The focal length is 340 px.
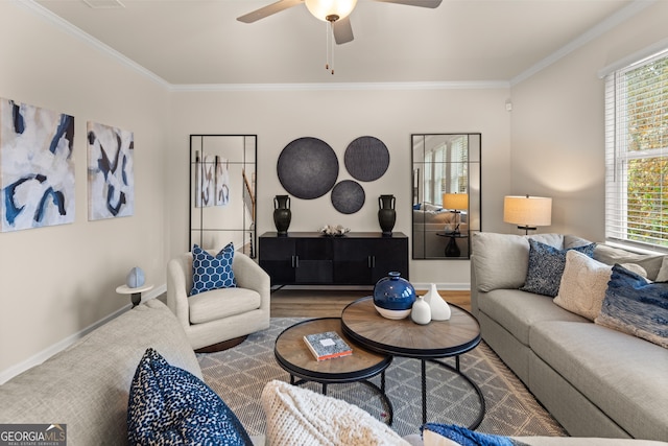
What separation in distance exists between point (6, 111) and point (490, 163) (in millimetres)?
4760

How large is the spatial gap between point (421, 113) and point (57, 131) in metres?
3.83

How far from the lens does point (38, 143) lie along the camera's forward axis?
2539mm

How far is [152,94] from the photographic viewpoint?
4.10 meters

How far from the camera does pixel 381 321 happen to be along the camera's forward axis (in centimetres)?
211

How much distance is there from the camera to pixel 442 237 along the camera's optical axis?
4488 mm

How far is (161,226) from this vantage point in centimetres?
436

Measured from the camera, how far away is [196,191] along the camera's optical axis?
4539 mm

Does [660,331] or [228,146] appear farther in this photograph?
[228,146]

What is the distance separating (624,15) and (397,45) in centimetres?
179

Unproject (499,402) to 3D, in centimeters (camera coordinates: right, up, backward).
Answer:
(101, -109, -207)

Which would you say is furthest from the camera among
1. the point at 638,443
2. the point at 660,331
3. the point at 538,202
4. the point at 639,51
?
the point at 538,202

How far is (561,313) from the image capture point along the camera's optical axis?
2234mm

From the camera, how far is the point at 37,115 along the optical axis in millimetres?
2529

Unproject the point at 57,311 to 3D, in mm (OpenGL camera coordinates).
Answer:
(-2262, -727, -2785)

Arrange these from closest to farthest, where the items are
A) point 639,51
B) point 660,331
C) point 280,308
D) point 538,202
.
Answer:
point 660,331 → point 639,51 → point 538,202 → point 280,308

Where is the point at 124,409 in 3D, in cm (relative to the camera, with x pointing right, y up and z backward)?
(-47, -42, -77)

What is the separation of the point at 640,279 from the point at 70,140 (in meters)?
4.14

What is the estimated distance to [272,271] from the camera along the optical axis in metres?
4.11

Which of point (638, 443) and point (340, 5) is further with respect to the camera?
point (340, 5)

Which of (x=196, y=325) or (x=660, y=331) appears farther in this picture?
(x=196, y=325)

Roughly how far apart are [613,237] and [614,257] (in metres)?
0.71

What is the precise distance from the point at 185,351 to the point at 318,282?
10.1ft
